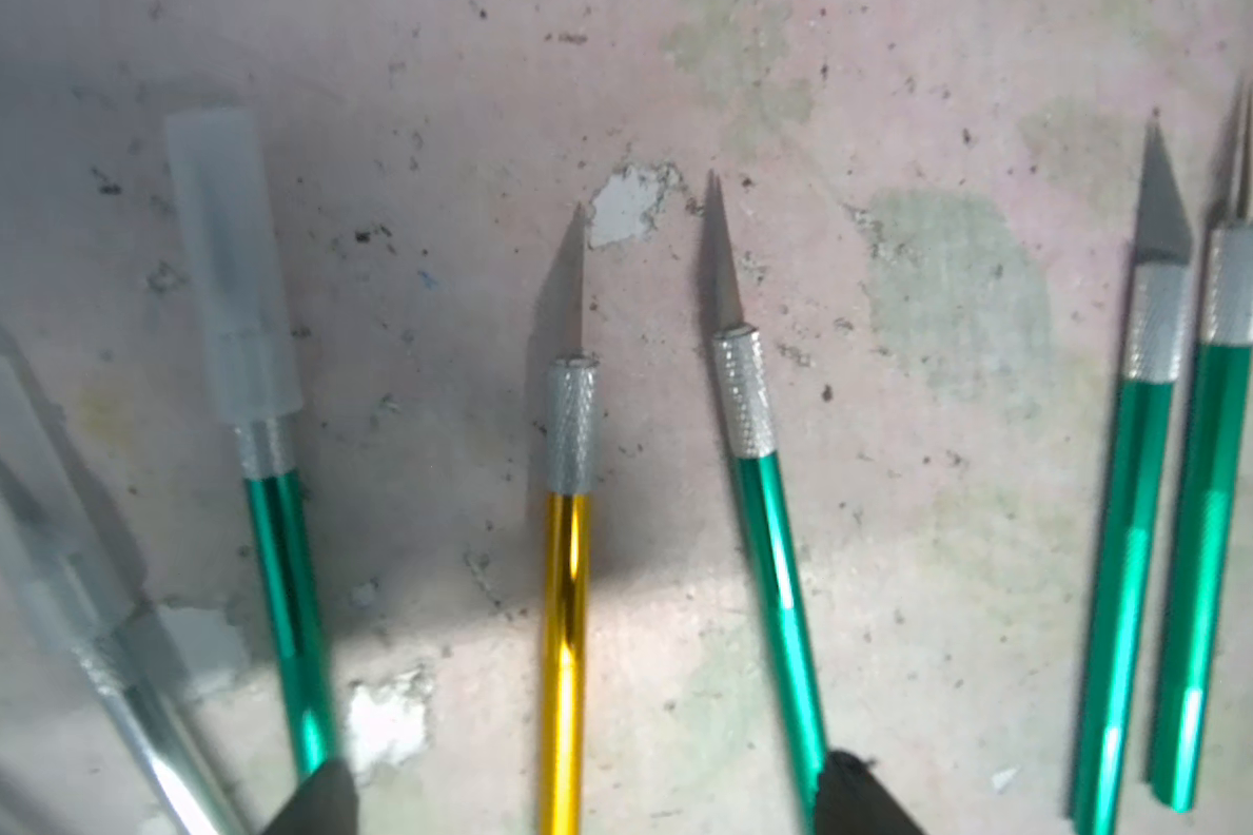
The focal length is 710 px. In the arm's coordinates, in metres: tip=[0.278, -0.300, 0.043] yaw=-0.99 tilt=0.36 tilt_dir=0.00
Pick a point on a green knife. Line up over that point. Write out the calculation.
Green knife: at (230, 258)
Going straight down, the gripper lands at: (556, 656)
Offset right in the picture ≈ -0.045 m
Offset up in the picture ≈ 0.063 m
Picture right, in the arm's axes = (cos(yaw), sin(yaw)) = (cos(-0.99), sin(-0.99)) = (0.549, -0.836)
Picture up, in the arm's axes = (-sin(yaw), cos(yaw)) = (0.836, 0.549)
Move = offset right × picture right + offset up × picture up = -0.045 × (0.549, -0.836) + 0.063 × (0.836, 0.549) = (0.028, 0.072) m
Target = tip + move = (0.278, -0.300) + (0.028, 0.072) = (0.306, -0.228) m
Length of the move = √(0.028² + 0.072²) = 0.077 m
Lined up to begin with (within 0.02 m)? 0.077 ≥ 0.02, so no
